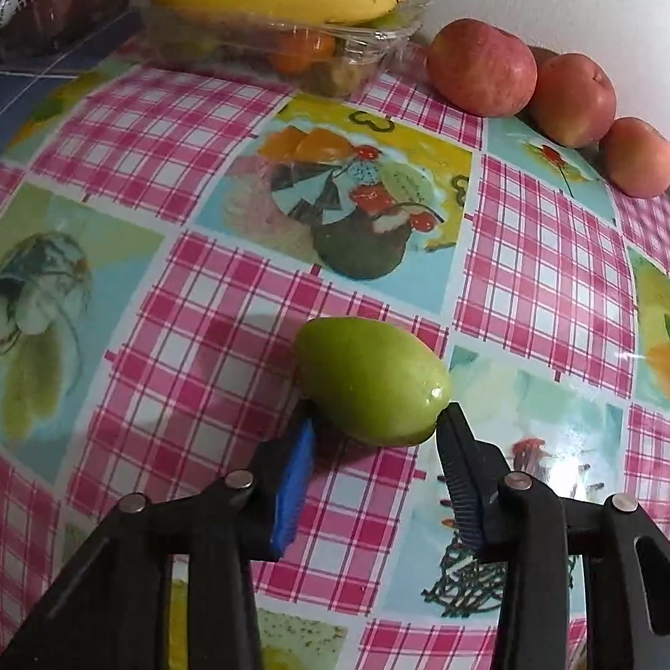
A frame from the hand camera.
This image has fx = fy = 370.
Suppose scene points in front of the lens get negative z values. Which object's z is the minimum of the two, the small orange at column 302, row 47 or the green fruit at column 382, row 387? the small orange
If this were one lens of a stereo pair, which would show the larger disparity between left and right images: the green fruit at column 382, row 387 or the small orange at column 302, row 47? the green fruit
